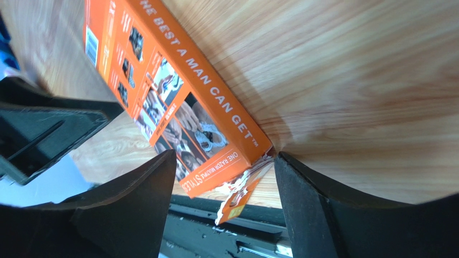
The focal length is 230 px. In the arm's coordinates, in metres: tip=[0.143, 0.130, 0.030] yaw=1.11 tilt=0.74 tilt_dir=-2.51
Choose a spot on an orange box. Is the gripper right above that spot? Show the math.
Orange box: pixel (187, 112)
Spot straight below the gripper: (225, 154)
Error right in the picture ≈ -0.030 m
Error up in the picture ≈ 0.022 m
Picture right, in the arm's axes = (cos(yaw), sin(yaw)) = (cos(1.11), sin(1.11)) = (0.445, 0.896)
Picture up, in the arm's axes = (-sin(yaw), cos(yaw)) = (-0.896, 0.445)
Move = error right × picture right + error up × picture up = -0.030 × (0.445, 0.896) + 0.022 × (-0.896, 0.445) = (-0.033, -0.017) m
Goal = tip + move = (0.143, 0.130) + (-0.033, -0.017) = (0.110, 0.113) m
Length of the move = √((-0.033)² + (-0.017)²) = 0.037 m
Lined up (within 0.02 m)? 0.037 ≥ 0.02, so no
